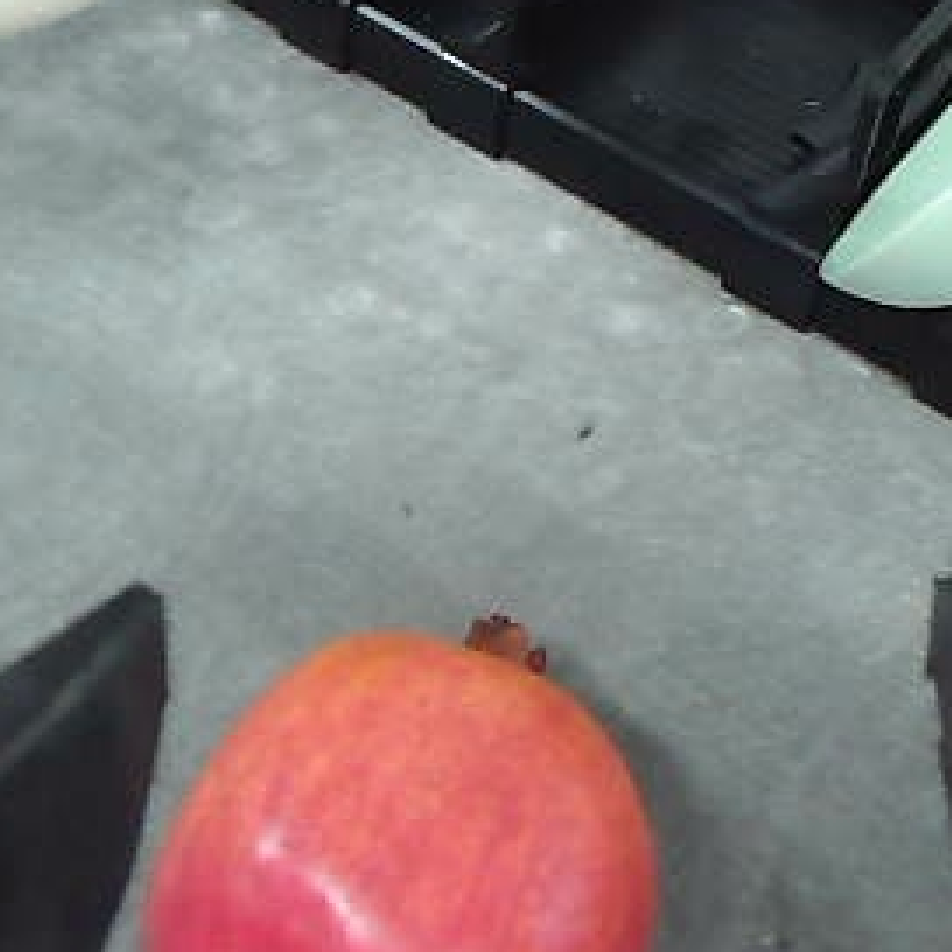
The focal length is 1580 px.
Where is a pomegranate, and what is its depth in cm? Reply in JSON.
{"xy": [404, 880], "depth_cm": 22.8}
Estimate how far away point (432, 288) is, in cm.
38.2
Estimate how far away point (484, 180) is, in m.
0.41
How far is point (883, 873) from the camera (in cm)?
29.3
